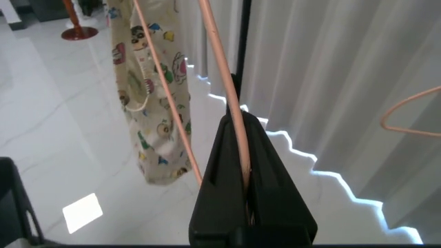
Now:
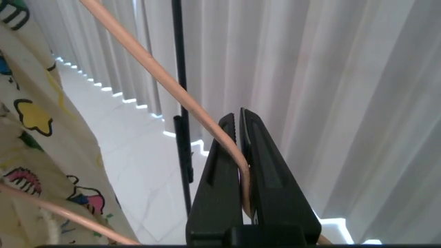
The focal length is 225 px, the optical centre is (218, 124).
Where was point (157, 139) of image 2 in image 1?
[202, 99]
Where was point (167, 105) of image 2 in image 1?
[214, 69]
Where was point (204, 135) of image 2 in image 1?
[249, 100]
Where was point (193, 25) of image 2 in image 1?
out of view
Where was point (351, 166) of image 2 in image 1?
[402, 153]
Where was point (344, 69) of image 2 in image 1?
[423, 44]
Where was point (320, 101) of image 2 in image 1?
[382, 78]
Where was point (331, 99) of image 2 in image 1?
[396, 77]
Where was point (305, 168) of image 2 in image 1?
[348, 148]
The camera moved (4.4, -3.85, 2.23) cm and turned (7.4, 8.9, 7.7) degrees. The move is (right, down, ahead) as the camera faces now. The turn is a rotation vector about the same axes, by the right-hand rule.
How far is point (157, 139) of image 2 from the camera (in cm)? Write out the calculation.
Same point in image 1: (202, 99)
Lens distortion: small
Without the rotation = (202, 99) rotated by (-7.4, -8.9, -7.7) degrees = (165, 133)
Shift in x = 165 − 157 = 8 px, too small to triangulate
Depth ≈ 172.4 cm
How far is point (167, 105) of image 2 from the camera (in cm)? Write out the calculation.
Same point in image 1: (214, 69)
Lens distortion: small
Without the rotation = (214, 69) rotated by (-7.4, -8.9, -7.7) degrees = (174, 102)
Shift in x = 174 − 167 = 7 px, too small to triangulate
Depth ≈ 171.5 cm
